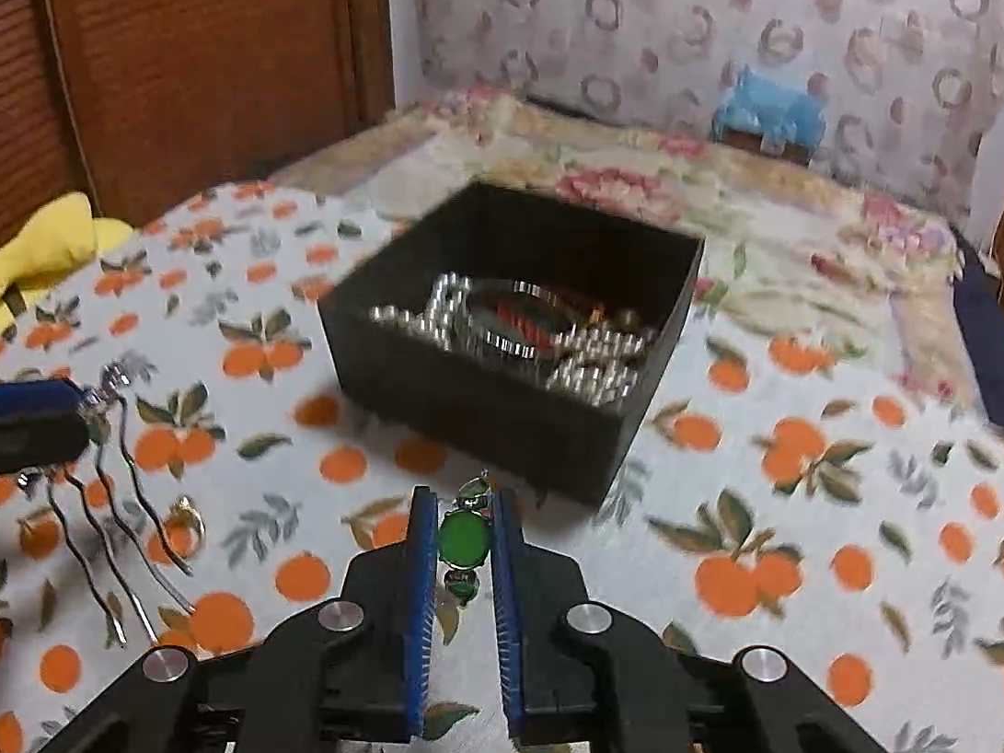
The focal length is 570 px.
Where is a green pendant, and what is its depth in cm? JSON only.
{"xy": [464, 542], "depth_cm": 11.0}
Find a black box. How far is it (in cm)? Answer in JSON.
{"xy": [560, 443], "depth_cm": 19.5}
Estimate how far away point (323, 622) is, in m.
0.076
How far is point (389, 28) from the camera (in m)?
2.010
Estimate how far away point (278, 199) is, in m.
0.415
